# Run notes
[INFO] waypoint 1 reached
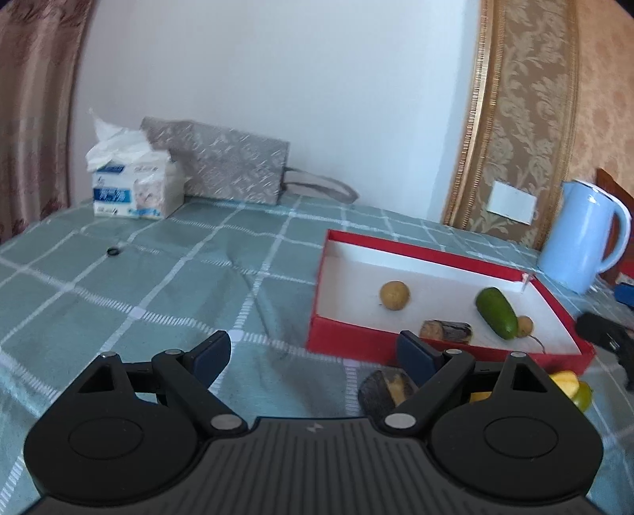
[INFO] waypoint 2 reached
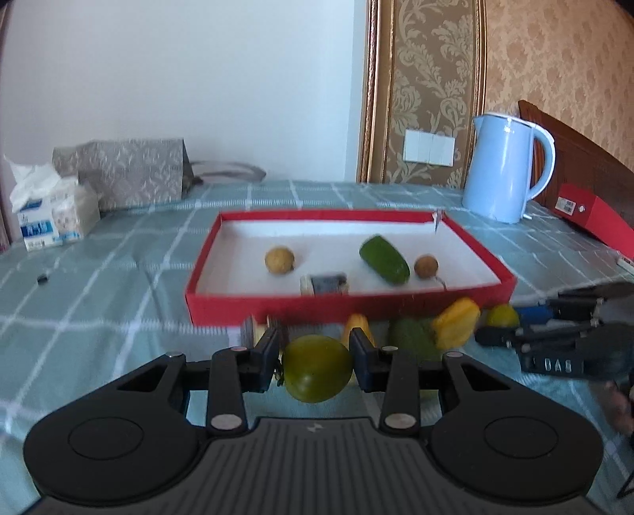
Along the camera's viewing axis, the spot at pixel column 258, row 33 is 0.611 m out.
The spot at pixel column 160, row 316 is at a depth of 0.231 m.
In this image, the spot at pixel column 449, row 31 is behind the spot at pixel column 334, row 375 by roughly 0.480 m.
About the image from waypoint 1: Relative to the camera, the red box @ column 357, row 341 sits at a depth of 0.203 m.
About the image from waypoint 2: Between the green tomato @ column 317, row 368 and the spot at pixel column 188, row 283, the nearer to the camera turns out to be the green tomato @ column 317, row 368.
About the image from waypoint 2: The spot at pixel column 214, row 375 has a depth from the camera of 0.080 m.
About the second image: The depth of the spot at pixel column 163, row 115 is 0.663 m.
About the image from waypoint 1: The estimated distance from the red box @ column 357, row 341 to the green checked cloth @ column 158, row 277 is 0.196 m.
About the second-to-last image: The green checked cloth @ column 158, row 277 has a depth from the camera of 0.263 m.
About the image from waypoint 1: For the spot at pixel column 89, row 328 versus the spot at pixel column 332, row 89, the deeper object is the spot at pixel column 332, row 89.
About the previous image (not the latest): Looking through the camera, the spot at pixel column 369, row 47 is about 0.634 m away.
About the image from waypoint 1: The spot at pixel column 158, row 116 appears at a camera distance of 0.715 m.
